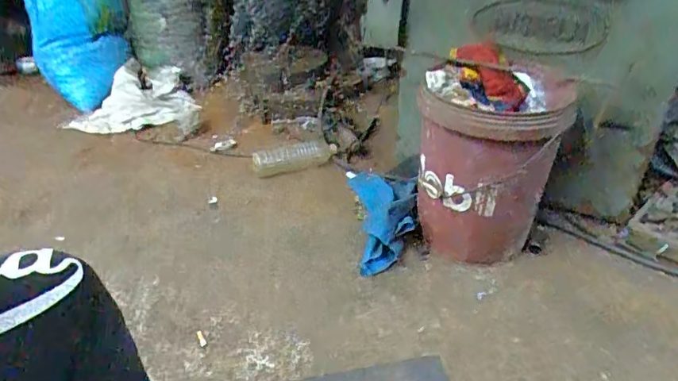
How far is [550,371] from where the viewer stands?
870mm

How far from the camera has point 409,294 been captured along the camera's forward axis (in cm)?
101.6

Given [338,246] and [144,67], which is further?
[144,67]

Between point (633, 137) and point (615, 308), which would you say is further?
point (633, 137)

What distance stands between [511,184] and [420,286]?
28.2 cm

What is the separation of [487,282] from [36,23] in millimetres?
1522

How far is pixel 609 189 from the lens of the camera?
1.122 m

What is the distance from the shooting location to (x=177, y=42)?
4.609 ft

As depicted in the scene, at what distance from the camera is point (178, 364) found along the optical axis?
2.969ft

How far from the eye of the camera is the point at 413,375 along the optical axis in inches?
17.87

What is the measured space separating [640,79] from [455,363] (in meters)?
0.686

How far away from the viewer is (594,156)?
1086mm

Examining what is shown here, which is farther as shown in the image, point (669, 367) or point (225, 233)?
point (225, 233)

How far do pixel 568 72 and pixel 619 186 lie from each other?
35.7 cm

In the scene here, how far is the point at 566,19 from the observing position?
3.389 ft

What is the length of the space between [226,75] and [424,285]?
77.8 cm

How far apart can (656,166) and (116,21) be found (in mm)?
1512

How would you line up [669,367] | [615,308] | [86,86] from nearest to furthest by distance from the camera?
[669,367]
[615,308]
[86,86]

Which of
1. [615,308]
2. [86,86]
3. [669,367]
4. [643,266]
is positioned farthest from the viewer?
[86,86]

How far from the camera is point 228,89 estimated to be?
55.27 inches

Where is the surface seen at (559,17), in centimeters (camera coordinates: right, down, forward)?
(46.4, -36.4, 102.9)

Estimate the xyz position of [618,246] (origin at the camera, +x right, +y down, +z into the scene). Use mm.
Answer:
(642, 128, 1120)

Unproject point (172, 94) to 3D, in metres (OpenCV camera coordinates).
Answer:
(-0.520, -0.299, 1.525)
